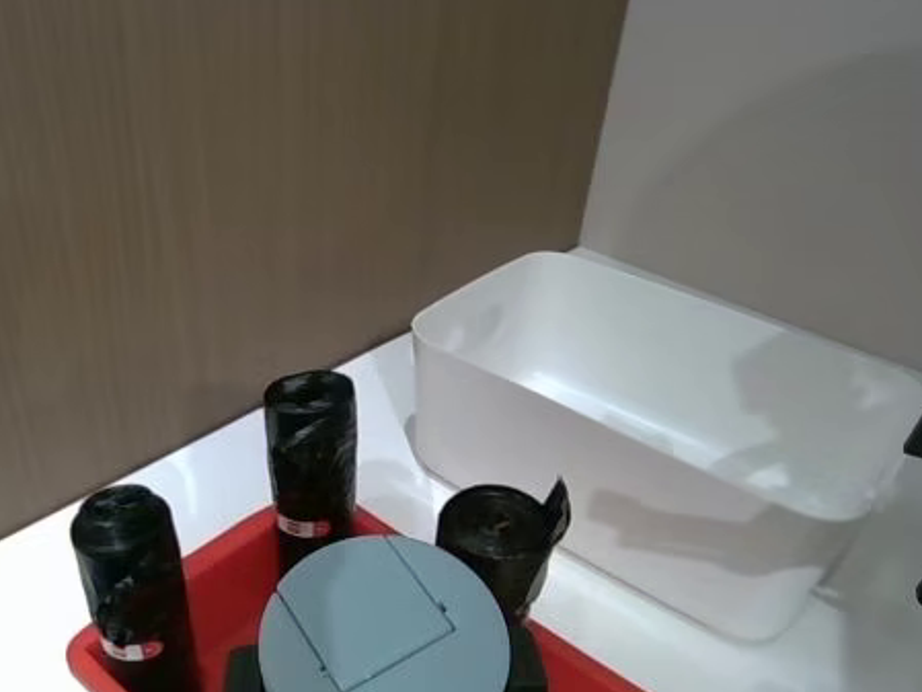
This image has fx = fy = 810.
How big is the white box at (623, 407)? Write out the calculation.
True size: about 29.1 cm
Edge pixels: (426, 309), (858, 525)
Size in the image = sqrt((858 - 426)^2 + (525 - 309)^2) = 483 px
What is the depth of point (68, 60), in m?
0.436
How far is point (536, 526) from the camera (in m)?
0.334
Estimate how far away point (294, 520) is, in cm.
42.5
